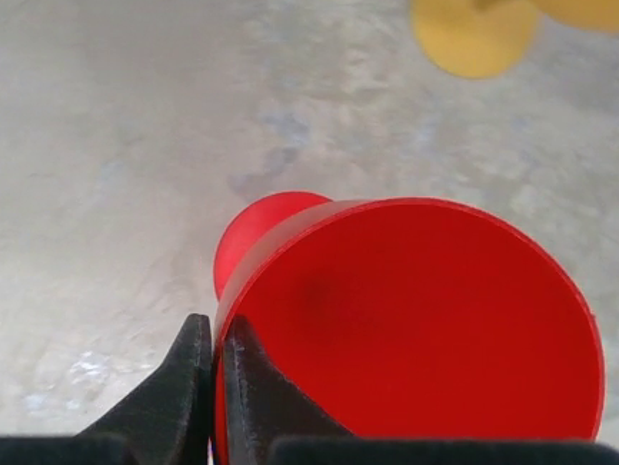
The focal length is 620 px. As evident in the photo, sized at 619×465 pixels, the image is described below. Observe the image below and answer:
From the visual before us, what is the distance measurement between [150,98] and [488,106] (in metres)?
0.19

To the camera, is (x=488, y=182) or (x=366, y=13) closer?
(x=366, y=13)

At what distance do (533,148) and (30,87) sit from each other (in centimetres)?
28.1

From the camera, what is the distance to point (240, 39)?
1.087ft

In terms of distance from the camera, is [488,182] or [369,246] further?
[488,182]

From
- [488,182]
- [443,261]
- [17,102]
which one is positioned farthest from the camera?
[488,182]

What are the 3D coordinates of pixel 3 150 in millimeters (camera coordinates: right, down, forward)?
(-158, -43, 306)

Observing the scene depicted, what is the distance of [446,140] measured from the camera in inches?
14.37

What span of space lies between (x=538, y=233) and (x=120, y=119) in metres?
0.25

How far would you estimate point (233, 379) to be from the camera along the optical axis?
0.326 ft

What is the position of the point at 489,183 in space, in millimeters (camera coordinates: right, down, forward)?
(101, -27, 374)

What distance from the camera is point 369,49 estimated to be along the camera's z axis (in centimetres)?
34.9

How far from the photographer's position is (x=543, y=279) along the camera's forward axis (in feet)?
0.46

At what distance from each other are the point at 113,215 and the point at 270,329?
197mm

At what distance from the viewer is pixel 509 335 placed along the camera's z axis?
5.86 inches

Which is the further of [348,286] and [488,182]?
[488,182]

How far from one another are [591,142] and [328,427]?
35.3 cm

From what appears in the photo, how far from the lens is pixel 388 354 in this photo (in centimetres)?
15.9

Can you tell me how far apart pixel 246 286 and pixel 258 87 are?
0.746ft

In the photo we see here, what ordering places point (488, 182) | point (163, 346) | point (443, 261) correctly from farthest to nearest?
point (488, 182) > point (163, 346) > point (443, 261)

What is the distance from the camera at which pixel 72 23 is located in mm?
309

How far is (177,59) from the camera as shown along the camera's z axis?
324mm

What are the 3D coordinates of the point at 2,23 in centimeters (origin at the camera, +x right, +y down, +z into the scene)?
(-15.5, -10.6, 30.0)
